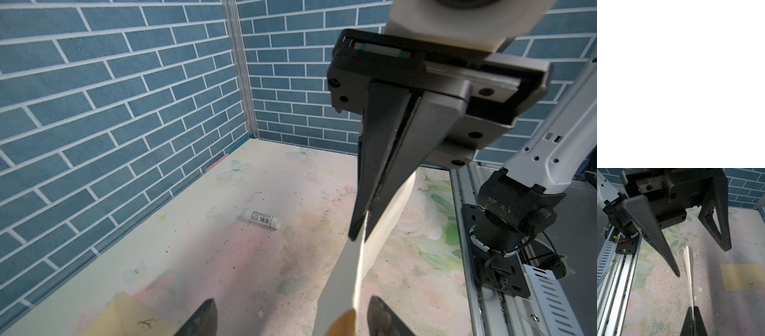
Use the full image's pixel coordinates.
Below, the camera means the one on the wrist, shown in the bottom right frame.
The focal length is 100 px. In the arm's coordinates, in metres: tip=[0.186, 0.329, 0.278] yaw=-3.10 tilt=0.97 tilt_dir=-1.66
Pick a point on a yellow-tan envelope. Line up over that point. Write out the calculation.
Yellow-tan envelope: at (743, 276)
Where the gripper would land: (676, 311)
Gap right in the image: about 0.286 m
Gap up in the image: about 0.127 m
Image right, in the arm's axes = (cos(yaw), sin(yaw)) = (cos(-3.10), sin(-3.10)) = (-0.999, -0.042)
Image up, in the arm's axes = (-sin(yaw), cos(yaw)) = (0.042, -0.999)
Move = gap right * image right + gap up * image up = 0.286 * (-0.999, -0.042) + 0.127 * (0.042, -0.999) = (-0.280, -0.139) m
Target = tip + move = (0.186, 0.329) + (-0.280, -0.139) = (-0.094, 0.190) m
Length of the move = sqrt((-0.280)^2 + (-0.139)^2) = 0.313 m
Already lined up (within 0.02 m)? 0.313 >= 0.02, so no
